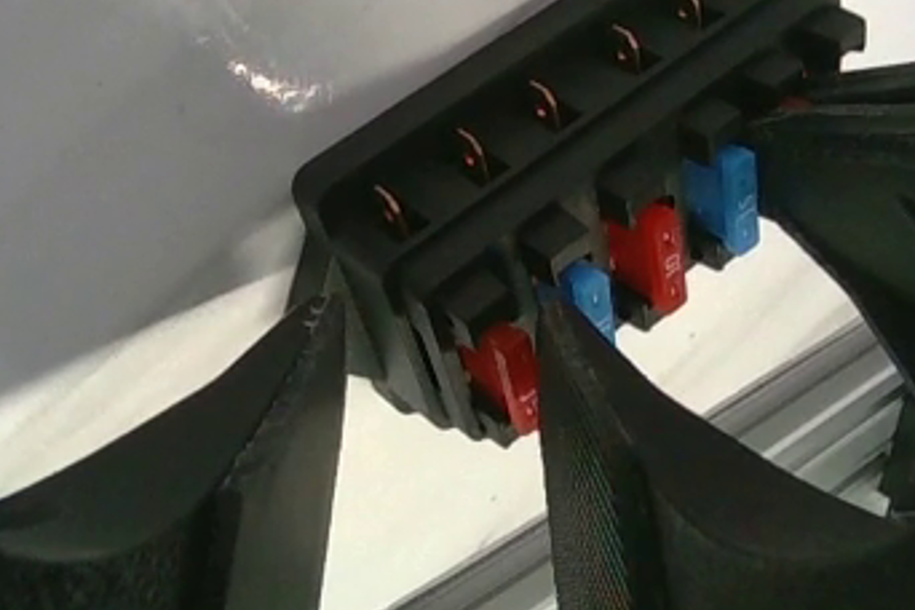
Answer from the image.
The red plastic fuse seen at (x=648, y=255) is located 3.7 centimeters from the end effector's fingertips.
